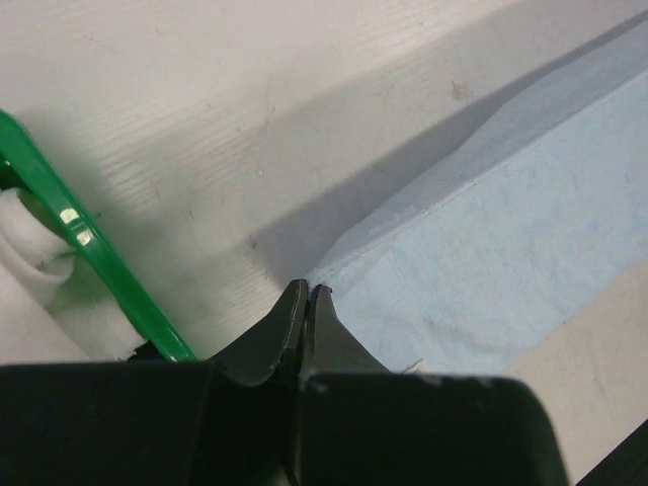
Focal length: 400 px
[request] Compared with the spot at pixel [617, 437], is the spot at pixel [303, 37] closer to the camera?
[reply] Yes
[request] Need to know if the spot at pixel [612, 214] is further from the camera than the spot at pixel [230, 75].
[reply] Yes
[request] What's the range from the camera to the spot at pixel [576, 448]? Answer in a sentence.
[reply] It's about 42.5 centimetres away.
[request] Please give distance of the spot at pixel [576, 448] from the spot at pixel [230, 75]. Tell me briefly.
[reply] Somewhere around 49.7 centimetres.
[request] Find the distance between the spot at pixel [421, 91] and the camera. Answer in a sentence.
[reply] The spot at pixel [421, 91] sits about 29.0 centimetres away.
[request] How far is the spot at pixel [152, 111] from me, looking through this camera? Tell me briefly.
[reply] Estimated at 23.0 centimetres.
